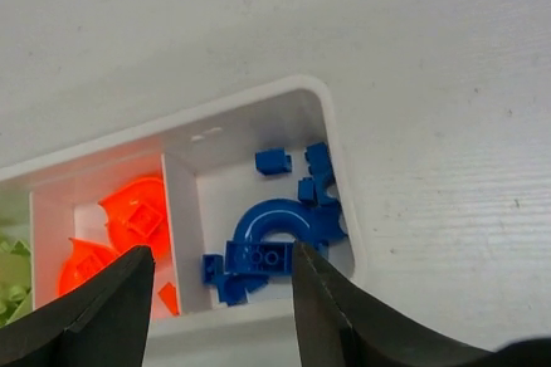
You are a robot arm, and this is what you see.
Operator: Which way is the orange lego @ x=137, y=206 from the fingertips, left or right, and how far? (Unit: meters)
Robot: Left 0.050 meters
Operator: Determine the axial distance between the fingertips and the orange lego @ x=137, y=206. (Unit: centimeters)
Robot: 8.9 centimeters
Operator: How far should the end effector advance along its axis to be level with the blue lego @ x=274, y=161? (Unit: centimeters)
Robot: 9.3 centimeters
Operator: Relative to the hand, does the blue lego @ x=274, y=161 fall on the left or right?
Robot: Right
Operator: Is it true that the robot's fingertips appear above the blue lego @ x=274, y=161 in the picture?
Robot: No
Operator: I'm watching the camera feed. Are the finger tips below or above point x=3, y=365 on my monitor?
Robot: Above
